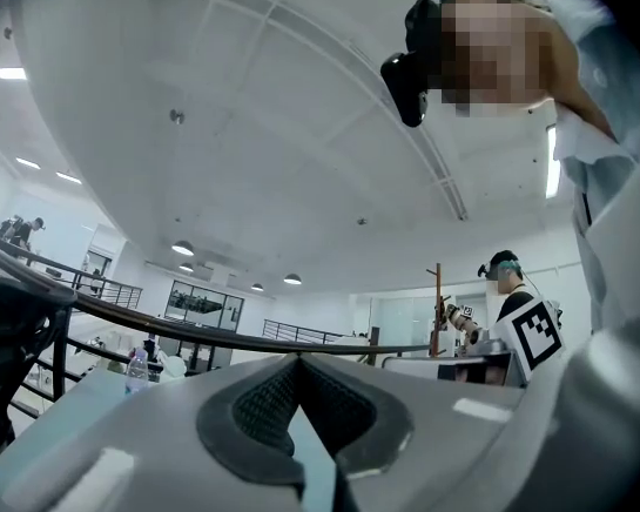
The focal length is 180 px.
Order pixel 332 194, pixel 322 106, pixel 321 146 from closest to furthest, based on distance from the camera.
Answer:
pixel 322 106
pixel 321 146
pixel 332 194

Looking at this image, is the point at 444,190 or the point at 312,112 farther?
the point at 444,190

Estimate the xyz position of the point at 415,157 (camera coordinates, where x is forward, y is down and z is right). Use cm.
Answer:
(249.0, -153.7, 150.8)

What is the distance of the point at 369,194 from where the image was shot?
344.1 centimetres

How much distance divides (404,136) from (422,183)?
1.029m

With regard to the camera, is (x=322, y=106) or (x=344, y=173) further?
(x=344, y=173)

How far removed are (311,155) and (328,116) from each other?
734 mm

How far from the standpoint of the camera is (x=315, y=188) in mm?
3470

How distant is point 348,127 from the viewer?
7.378ft

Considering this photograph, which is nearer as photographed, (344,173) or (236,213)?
(344,173)

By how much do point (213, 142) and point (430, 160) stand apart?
11.618 ft

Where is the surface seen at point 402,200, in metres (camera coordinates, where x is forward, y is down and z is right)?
(3.421, -1.130, 1.665)

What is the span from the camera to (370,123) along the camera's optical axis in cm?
214.1

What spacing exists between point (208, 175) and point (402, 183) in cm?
381.4

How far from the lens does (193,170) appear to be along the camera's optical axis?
9.683ft

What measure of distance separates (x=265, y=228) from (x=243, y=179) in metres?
1.790

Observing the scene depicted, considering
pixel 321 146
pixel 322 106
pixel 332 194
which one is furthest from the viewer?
pixel 332 194

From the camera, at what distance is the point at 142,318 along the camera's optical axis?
0.540 m

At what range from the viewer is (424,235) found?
4168mm

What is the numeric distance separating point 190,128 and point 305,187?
7.702 ft

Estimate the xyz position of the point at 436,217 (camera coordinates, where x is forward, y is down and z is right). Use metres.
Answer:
(3.687, -0.877, 2.625)

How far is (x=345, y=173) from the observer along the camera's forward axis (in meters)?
3.035

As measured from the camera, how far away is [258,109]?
79.98 inches
